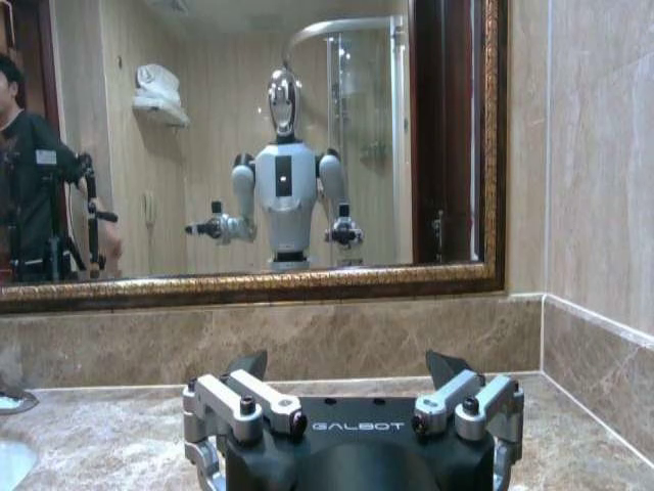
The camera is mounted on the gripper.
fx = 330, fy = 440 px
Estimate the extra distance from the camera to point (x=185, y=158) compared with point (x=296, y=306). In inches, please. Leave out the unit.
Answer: 90
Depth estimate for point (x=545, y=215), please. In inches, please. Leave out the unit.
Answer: 26
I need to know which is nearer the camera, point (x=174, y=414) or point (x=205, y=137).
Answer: point (x=174, y=414)
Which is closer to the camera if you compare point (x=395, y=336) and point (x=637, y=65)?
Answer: point (x=637, y=65)
